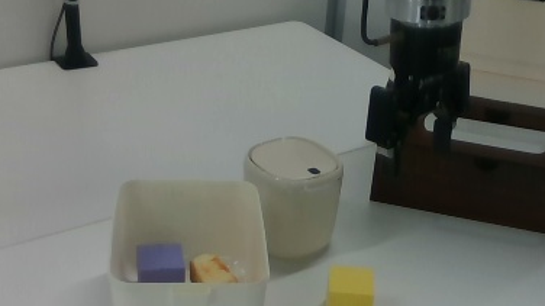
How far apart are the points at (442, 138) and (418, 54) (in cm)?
14.3
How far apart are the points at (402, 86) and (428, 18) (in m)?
0.081
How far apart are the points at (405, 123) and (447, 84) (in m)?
0.076
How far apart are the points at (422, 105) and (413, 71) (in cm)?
4.2
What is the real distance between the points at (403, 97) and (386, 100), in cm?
2.9
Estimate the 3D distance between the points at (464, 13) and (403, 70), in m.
0.083
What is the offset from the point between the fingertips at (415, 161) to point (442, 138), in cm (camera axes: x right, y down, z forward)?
3.3, -2.8, 1.7
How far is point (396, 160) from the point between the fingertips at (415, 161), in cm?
5.3
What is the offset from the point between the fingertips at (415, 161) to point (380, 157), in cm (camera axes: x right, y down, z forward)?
-4.2, -0.1, -4.3
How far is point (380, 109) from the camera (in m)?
0.919
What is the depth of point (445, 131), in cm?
100.8
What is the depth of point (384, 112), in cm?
90.8
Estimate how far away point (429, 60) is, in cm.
90.0
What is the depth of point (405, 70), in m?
0.913
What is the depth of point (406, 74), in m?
0.915
